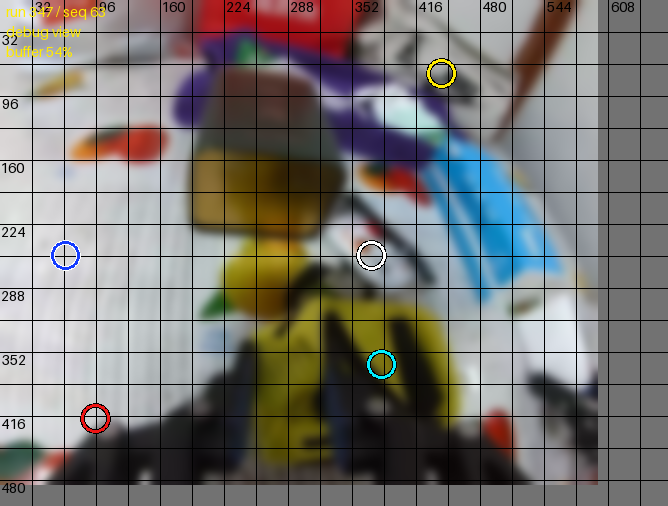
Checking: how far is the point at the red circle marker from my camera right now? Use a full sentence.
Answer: The camera sees the point at the red circle marker at a depth of 0.094 meters.
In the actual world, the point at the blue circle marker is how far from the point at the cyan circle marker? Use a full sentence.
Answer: Measured in 3D, the distance from the point at the blue circle marker to the point at the cyan circle marker is 0.175 meters.
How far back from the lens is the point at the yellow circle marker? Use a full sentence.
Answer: The camera's distance to the point at the yellow circle marker comes out to 0.404 meters.
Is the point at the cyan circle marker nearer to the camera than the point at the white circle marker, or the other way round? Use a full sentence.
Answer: When the point at the white circle marker and the point at the cyan circle marker are compared by distance to the camera, the closer is the point at the cyan circle marker.
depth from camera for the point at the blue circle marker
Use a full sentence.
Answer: The point at the blue circle marker has a depth from the camera of 0.137 meters.
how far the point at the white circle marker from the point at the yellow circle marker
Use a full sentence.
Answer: The direct distance between the point at the white circle marker and the point at the yellow circle marker works out to 0.401 meters.
